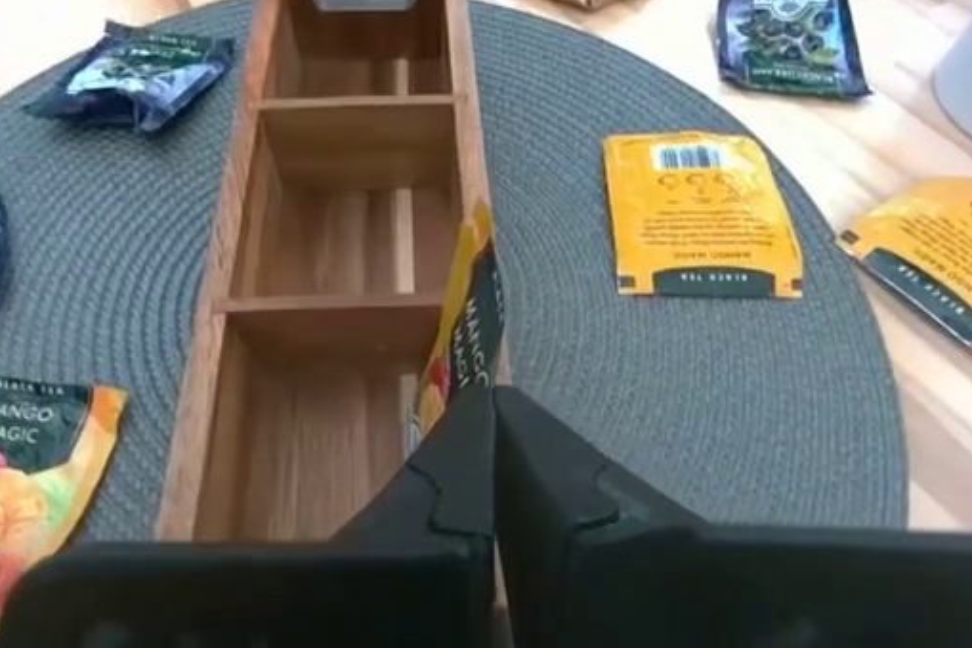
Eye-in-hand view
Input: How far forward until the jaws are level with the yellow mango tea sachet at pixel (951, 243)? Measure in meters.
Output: 0.119 m
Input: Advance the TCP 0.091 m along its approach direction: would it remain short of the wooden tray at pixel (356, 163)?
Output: yes
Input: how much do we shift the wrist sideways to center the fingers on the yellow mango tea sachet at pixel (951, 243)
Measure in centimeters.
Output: right: 17.7 cm
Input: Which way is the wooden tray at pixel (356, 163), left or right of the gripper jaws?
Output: left
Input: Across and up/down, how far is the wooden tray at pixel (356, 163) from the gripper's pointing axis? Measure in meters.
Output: left: 0.037 m / up: 0.026 m
